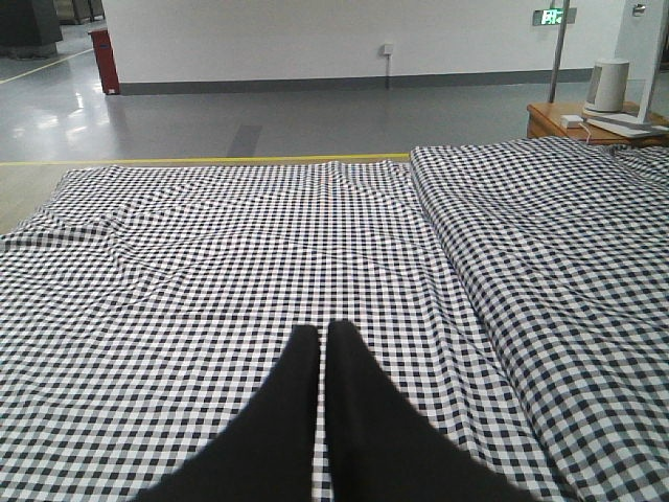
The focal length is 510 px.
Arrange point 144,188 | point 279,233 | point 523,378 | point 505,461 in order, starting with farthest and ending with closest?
1. point 144,188
2. point 279,233
3. point 523,378
4. point 505,461

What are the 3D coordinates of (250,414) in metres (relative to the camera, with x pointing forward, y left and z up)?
(0.081, 0.011, -0.029)

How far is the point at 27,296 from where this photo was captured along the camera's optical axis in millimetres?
956

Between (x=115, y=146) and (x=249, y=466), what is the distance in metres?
3.55

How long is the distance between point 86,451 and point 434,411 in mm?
436

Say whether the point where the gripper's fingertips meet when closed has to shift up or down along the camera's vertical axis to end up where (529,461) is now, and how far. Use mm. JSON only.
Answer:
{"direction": "down", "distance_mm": 239}

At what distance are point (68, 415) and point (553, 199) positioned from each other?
0.95 metres

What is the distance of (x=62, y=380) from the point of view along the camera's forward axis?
2.479 ft

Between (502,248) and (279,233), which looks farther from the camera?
(279,233)

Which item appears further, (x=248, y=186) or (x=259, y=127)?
(x=259, y=127)

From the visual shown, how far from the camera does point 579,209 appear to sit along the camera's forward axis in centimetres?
102.1

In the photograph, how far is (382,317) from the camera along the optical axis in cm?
86.5

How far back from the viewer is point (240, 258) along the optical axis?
41.36 inches

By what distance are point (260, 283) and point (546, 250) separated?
507mm

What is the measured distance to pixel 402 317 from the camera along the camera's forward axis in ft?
2.83

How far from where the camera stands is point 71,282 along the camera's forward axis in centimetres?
99.2

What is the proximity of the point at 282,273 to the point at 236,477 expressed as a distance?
0.94m

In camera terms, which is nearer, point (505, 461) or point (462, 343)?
point (505, 461)

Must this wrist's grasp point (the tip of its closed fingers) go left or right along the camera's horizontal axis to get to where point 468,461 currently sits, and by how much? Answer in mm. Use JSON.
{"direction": "right", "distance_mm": 18}

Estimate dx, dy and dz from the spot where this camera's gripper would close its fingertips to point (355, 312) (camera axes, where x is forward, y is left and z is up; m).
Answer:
(0.760, -0.055, -0.112)

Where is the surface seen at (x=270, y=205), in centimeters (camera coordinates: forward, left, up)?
(128.0, 13.1, 5.8)

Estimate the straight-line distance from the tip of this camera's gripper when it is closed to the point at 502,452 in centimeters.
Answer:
59.1

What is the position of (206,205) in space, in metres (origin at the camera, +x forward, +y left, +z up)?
(1.291, 0.290, 0.058)

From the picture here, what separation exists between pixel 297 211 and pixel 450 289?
1.483ft

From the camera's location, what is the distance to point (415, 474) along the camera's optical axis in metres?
0.06

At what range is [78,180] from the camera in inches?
57.56

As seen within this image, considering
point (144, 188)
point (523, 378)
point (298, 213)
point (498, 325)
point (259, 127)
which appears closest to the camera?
point (523, 378)
